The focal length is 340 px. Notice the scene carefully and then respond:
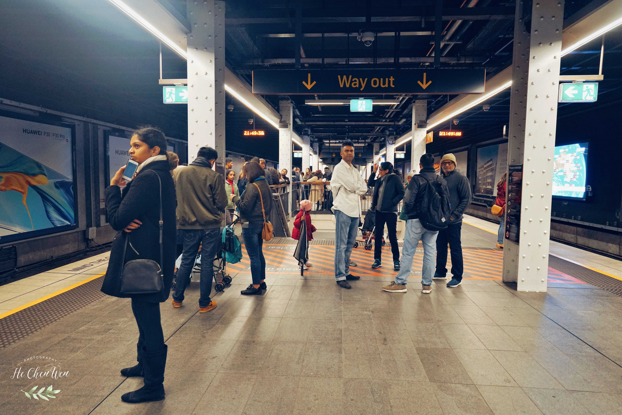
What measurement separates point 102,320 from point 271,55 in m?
7.36

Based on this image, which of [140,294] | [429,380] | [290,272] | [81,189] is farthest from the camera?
[81,189]

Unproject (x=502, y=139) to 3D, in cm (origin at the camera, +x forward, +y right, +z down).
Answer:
(1429, 802, -282)

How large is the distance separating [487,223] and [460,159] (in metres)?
7.95

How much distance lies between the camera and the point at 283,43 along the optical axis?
8.46m

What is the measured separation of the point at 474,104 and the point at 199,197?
324 inches

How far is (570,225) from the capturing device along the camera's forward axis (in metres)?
9.52

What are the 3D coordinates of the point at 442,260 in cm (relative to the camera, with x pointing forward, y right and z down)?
(527, 202, 82)

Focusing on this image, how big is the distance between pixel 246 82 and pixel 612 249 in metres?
9.92

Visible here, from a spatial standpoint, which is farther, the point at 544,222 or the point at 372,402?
the point at 544,222

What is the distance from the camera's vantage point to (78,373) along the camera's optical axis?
8.54ft

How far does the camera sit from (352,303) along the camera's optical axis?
416 cm

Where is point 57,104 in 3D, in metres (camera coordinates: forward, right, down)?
(6.47, -4.80, -1.95)

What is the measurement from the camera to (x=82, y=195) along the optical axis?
734cm

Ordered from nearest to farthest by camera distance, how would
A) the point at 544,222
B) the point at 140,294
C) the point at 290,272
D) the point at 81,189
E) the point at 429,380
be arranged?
the point at 140,294
the point at 429,380
the point at 544,222
the point at 290,272
the point at 81,189

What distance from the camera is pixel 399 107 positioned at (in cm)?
1426

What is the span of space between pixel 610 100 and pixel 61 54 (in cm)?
1200

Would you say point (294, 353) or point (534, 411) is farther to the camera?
point (294, 353)

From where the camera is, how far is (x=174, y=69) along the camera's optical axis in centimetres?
854

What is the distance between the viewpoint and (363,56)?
8.84m

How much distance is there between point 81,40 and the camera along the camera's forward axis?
6.10m

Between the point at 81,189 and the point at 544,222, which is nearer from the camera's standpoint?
the point at 544,222

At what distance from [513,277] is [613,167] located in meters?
5.58
